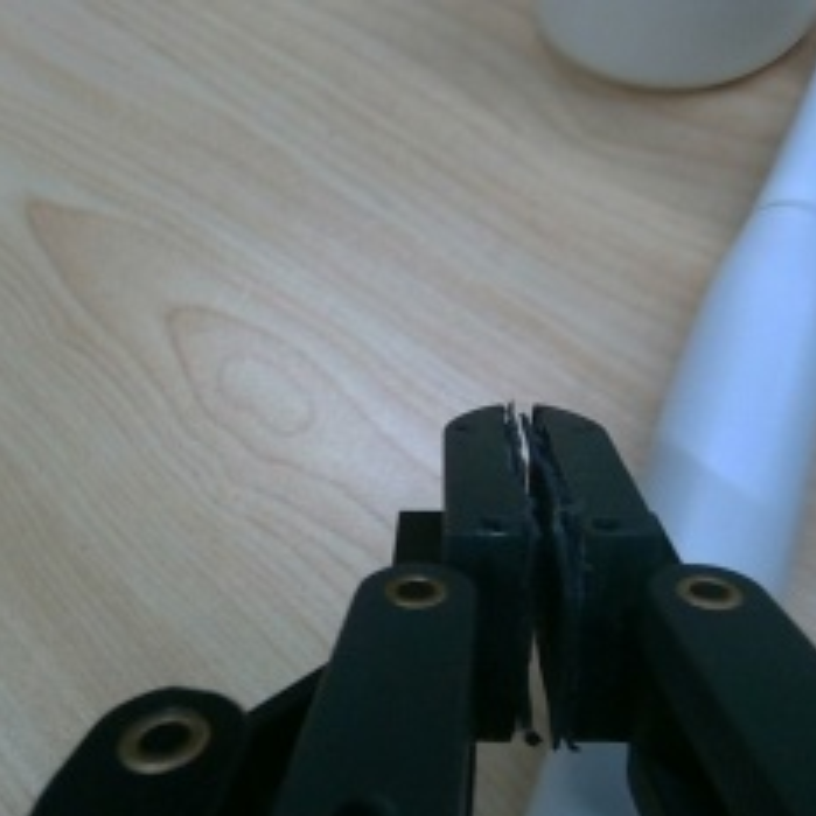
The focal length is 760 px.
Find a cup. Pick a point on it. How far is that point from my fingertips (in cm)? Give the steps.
Where the fingertips would meet: pixel (514, 464), depth ≈ 11.2 cm
Cup: pixel (674, 43), depth ≈ 16.4 cm
Ahead = object depth - fingertip depth = 16.4 - 11.2 = 5.2 cm
Right of the fingertips ≈ 3.9 cm
Down from the fingertips ≈ -8.8 cm
Straight-line distance = sqrt(ahead^2 + right^2 + down^2) = sqrt(5.2^2 + 3.9^2 + (-8.8)^2) = 10.9 cm
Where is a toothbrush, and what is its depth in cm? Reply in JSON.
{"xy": [726, 481], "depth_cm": 11.5}
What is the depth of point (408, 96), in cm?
18.8
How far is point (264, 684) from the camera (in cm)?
12.8
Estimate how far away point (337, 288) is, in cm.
16.3
